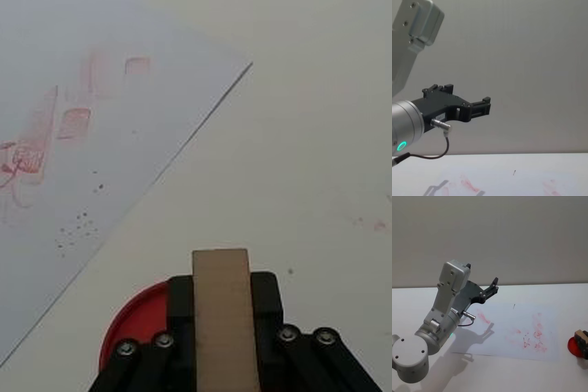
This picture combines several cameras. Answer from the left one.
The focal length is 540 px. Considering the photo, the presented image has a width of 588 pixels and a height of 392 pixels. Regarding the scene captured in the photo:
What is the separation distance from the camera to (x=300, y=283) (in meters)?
0.218

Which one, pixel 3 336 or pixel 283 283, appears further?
pixel 283 283

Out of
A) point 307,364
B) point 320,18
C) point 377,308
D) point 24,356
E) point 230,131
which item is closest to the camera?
point 307,364

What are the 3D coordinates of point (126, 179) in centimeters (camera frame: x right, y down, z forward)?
(-3.0, -0.8, 23.8)

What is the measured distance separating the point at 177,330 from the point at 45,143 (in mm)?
126

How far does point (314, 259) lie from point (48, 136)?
129mm

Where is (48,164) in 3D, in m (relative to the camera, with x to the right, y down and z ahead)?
(-0.064, -0.014, 0.238)

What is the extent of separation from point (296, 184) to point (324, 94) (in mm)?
64

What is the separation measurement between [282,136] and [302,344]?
137mm

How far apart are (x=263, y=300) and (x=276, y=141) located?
12.1 cm

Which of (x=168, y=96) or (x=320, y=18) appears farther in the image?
(x=320, y=18)

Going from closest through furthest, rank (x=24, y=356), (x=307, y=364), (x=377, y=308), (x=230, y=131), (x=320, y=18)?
(x=307, y=364)
(x=24, y=356)
(x=377, y=308)
(x=230, y=131)
(x=320, y=18)

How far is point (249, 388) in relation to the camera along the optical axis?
0.142m

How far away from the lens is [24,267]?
0.693ft

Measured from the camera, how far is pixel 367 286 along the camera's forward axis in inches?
8.69

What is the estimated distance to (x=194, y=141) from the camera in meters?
0.255

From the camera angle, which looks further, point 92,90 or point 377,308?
point 92,90

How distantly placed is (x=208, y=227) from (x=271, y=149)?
0.055 m

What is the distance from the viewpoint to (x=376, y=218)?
0.240 meters

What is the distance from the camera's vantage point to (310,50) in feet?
0.979

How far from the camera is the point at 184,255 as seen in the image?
22.1 centimetres

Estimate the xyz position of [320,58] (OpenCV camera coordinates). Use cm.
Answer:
(7.0, -7.7, 29.6)

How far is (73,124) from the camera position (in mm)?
252
